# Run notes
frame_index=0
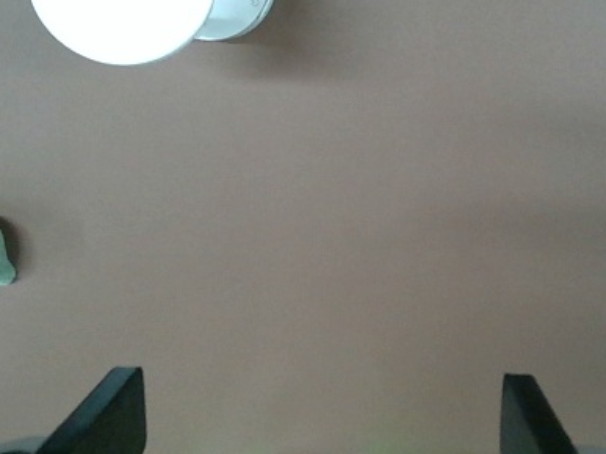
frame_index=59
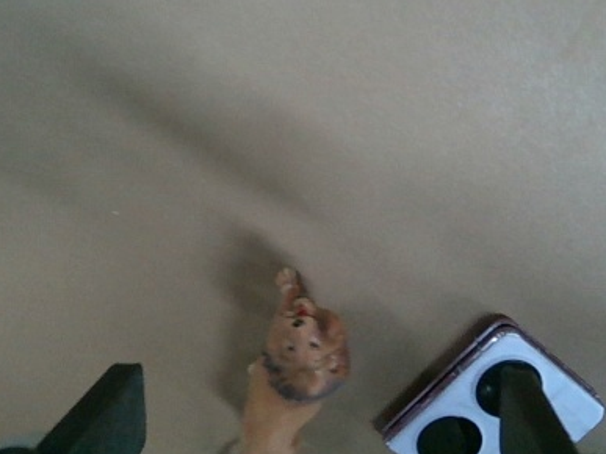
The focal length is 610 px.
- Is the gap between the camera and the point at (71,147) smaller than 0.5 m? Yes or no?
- Yes
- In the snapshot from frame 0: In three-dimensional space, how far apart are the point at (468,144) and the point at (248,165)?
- 0.231 m
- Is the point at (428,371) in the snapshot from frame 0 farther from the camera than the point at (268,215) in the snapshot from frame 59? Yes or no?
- Yes
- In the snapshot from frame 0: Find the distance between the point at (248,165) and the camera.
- 0.645 m
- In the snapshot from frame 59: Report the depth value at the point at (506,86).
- 0.243 m
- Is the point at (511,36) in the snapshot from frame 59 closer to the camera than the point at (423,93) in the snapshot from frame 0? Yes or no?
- Yes
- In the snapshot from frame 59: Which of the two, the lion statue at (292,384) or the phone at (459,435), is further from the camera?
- The phone
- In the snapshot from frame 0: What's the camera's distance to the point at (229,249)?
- 0.678 m
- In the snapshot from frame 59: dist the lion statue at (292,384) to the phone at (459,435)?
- 0.104 m
